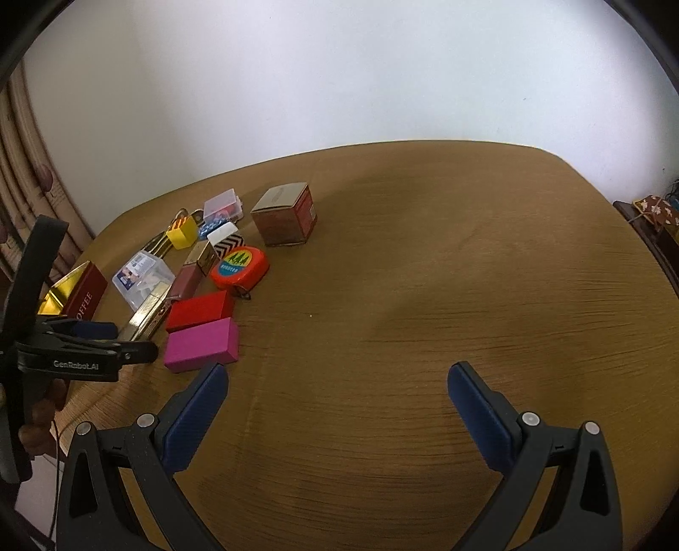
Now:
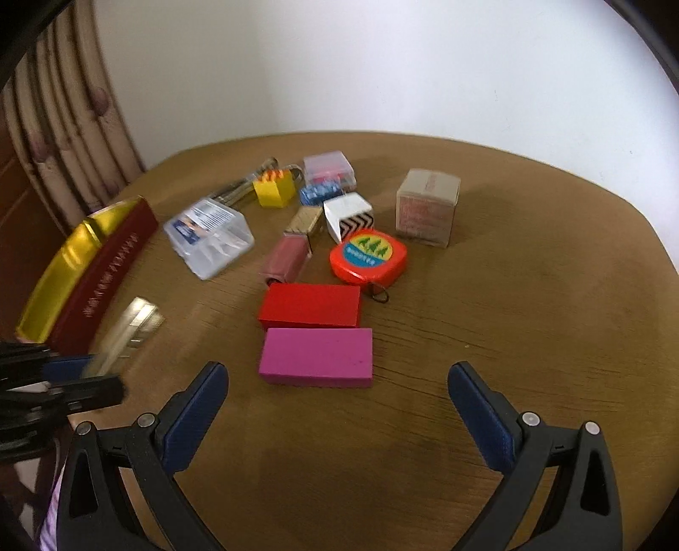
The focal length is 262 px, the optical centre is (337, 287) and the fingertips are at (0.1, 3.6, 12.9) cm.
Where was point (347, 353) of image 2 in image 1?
[214, 338]
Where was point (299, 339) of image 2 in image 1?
[188, 334]
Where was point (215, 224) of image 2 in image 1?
[144, 270]
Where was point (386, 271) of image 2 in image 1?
[245, 274]
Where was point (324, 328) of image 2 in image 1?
[202, 324]
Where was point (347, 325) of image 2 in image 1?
[215, 319]
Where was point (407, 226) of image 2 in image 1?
[267, 235]
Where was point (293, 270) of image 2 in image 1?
[187, 290]
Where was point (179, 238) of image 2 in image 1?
[121, 287]
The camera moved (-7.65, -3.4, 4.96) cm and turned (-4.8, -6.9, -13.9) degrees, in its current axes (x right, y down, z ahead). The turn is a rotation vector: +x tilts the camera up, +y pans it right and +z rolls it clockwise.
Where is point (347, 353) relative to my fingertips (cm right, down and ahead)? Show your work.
In image 1: (214, 338)
Lens distortion: too large to triangulate
Estimated depth: about 13.4 cm
Right of the camera = (x - centre x) * depth / focal length = (347 - 337) * 13.4 / 262 = 0.5 cm
Down from the camera = (y - centre y) * depth / focal length = (353 - 287) * 13.4 / 262 = 3.4 cm
Offset = (right, down, depth) - fingertips = (0.5, 3.4, 13.4) - (0.1, 3.6, 12.9) = (0.4, -0.2, 0.5) cm
Between the fingers? maybe
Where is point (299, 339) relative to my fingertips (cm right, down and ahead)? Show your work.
In image 1: (188, 334)
Lens distortion: too large to triangulate
Estimated depth: about 14.1 cm
Right of the camera = (x - centre x) * depth / focal length = (299 - 337) * 14.1 / 262 = -2.0 cm
Down from the camera = (y - centre y) * depth / focal length = (339 - 287) * 14.1 / 262 = 2.8 cm
Offset = (right, down, depth) - fingertips = (-2.0, 2.8, 14.1) - (0.1, 3.6, 12.9) = (-2.1, -0.8, 1.2) cm
Between the fingers? maybe
